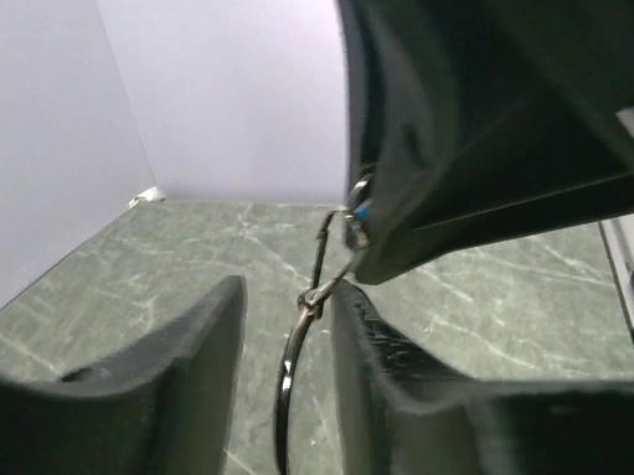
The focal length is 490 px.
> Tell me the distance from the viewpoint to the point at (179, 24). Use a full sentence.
The camera's distance to the point at (179, 24) comes out to 71.1 centimetres.
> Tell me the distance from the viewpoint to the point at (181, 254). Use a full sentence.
The camera's distance to the point at (181, 254) comes out to 66.8 centimetres.
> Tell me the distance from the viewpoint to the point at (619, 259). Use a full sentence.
The camera's distance to the point at (619, 259) comes out to 53.1 centimetres.
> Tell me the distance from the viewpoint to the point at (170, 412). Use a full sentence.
The camera's distance to the point at (170, 412) comes out to 8.0 centimetres.
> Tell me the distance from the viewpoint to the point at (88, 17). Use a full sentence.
The camera's distance to the point at (88, 17) comes out to 72.5 centimetres.
